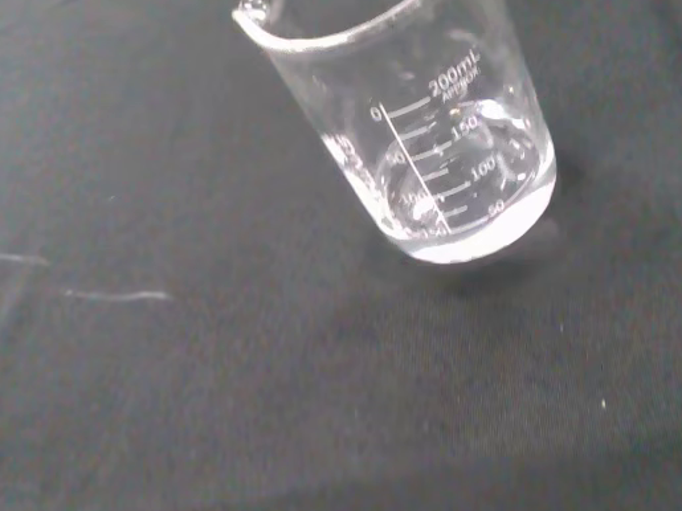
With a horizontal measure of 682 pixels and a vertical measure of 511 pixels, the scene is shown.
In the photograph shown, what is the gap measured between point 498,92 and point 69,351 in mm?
200

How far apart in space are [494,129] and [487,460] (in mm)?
94

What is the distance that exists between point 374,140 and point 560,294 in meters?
0.07

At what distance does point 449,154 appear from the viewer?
0.759 ft

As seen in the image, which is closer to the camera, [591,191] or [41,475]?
[591,191]

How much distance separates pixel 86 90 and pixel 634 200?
306 mm

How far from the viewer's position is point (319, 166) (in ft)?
1.07

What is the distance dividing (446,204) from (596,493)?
9.2 centimetres

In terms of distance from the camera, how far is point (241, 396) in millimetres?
274

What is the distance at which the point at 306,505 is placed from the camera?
239 mm

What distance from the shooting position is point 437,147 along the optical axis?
0.751 ft

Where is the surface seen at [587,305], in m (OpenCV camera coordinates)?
(0.072, 0.015, 0.236)

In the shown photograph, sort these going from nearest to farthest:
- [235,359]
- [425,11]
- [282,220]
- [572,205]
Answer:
[425,11] < [572,205] < [235,359] < [282,220]

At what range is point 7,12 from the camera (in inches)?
21.66

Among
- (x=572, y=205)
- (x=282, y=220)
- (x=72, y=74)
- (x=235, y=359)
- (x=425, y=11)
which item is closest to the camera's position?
(x=425, y=11)

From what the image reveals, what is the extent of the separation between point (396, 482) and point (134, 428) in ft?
0.34

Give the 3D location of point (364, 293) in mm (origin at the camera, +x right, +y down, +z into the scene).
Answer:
(8, 13, 276)

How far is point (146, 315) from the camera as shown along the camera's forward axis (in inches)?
12.52

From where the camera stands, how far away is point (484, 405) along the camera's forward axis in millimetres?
232

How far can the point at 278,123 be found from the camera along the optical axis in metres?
0.35

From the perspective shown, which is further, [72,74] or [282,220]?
[72,74]

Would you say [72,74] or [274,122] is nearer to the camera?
[274,122]

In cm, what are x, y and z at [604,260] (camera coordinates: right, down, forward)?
(7.9, 0.1, 24.3)
